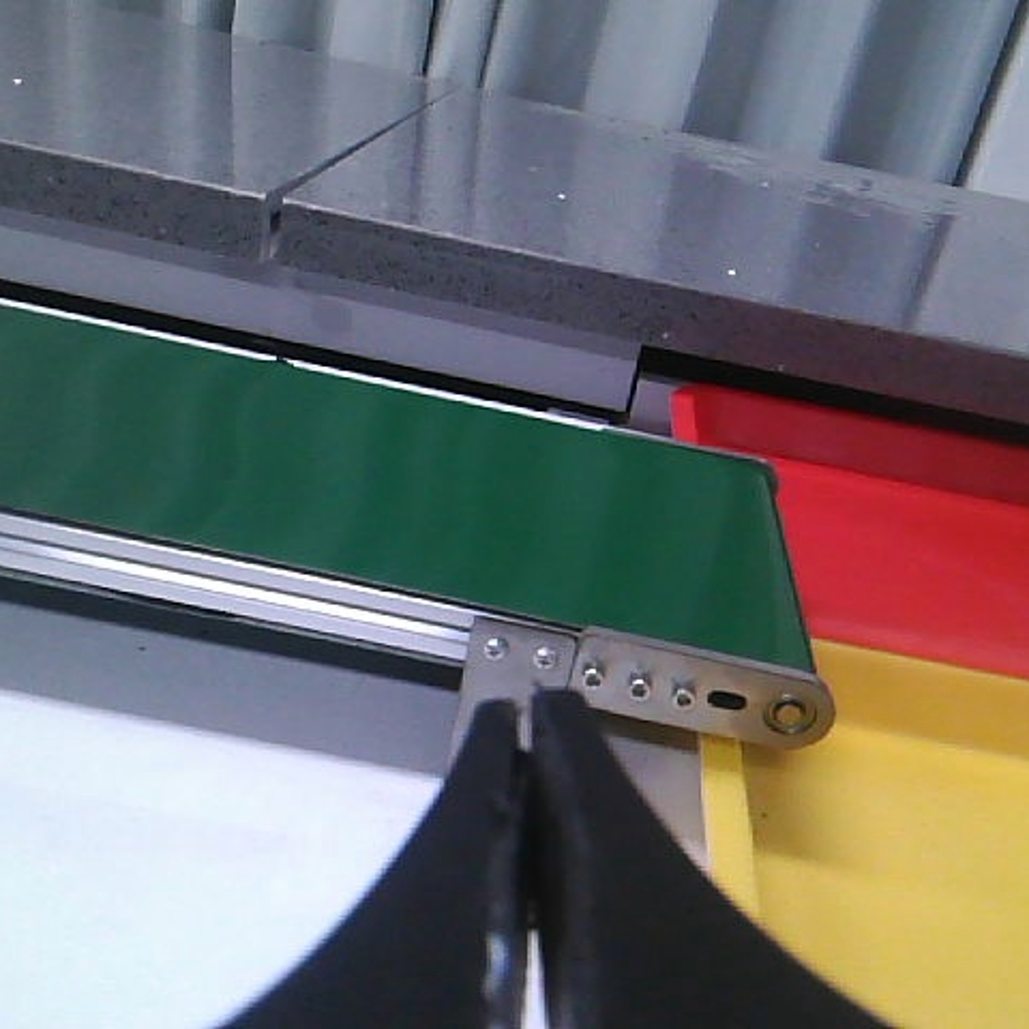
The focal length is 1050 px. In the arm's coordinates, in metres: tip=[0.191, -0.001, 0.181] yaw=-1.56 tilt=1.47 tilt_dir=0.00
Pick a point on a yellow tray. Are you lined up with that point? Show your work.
Yellow tray: pixel (987, 856)
Spot straight below the gripper: below the picture
Error right in the picture ≈ 0.182 m
Error up in the picture ≈ 0.182 m
Picture right, in the arm's axes = (cos(yaw), sin(yaw)) = (cos(-1.56), sin(-1.56)) = (0.011, -1.000)
Picture up, in the arm's axes = (-sin(yaw), cos(yaw)) = (1.000, 0.011)
Move = error right × picture right + error up × picture up = 0.182 × (0.011, -1.000) + 0.182 × (1.000, 0.011) = (0.184, -0.180) m
New position = tip + move = (0.191, -0.001) + (0.184, -0.180) = (0.375, -0.181) m
Distance to move = √(0.184² + (-0.180)²) = 0.257 m
Lined up (within 0.02 m)? 0.257 ≥ 0.02, so no
